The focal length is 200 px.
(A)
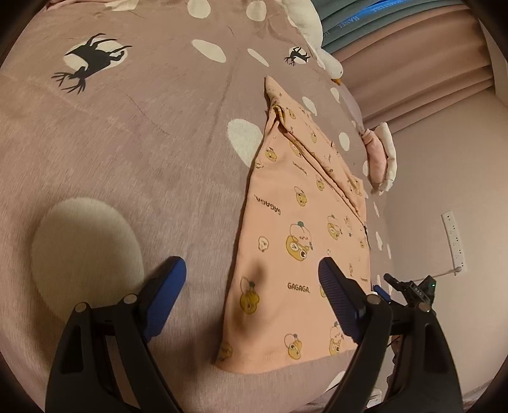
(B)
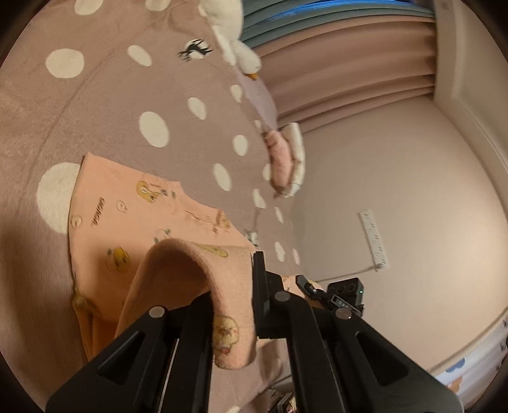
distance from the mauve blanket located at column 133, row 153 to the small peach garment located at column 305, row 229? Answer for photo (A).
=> Around 18.8 cm.
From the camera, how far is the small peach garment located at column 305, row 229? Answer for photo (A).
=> It's about 21.9 cm away.
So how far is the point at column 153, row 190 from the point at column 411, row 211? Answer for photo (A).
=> ~145.7 cm
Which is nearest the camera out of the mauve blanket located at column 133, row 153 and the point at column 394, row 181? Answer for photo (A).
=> Closer: the mauve blanket located at column 133, row 153
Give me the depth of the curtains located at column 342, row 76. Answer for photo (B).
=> I'd estimate 113.5 cm.
